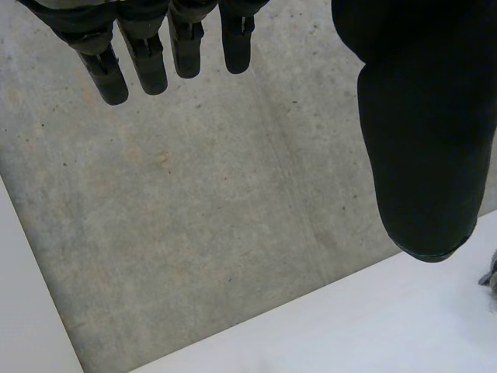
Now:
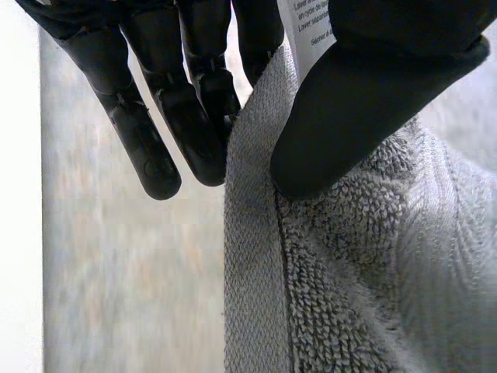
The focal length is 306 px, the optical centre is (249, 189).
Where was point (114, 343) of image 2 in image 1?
[85, 229]
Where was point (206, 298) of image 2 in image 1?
[151, 186]
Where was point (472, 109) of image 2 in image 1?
out of view
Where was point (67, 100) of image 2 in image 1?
out of view
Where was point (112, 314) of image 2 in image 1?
[77, 209]
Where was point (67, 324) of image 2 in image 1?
[42, 221]
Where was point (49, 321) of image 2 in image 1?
[26, 221]
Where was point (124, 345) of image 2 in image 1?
[93, 229]
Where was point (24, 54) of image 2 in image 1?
out of view
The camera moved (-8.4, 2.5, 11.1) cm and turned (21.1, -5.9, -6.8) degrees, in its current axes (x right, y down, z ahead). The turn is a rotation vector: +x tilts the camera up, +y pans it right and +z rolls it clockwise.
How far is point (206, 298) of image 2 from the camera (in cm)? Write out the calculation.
Same point in image 1: (151, 186)
Lens distortion: small
Without the rotation = (151, 186) rotated by (-21.1, 5.9, 6.8) degrees = (174, 291)
Disparity in x = 174 - 206 = -32 px
Pixels from centre = 174 - 249 = -75 px
Depth = (focal length × move right - pixels from centre × move ahead) / disparity = (306 × (-8.4) - (-75) × 11.1) / (-32) = (-2570.4 - (-832.5)) / (-32) = -1737.9 / (-32) = 54.3 cm
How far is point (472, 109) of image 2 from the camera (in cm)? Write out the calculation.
Same point in image 1: out of view, so can't triangulate
Depth ≈ 69.4 cm
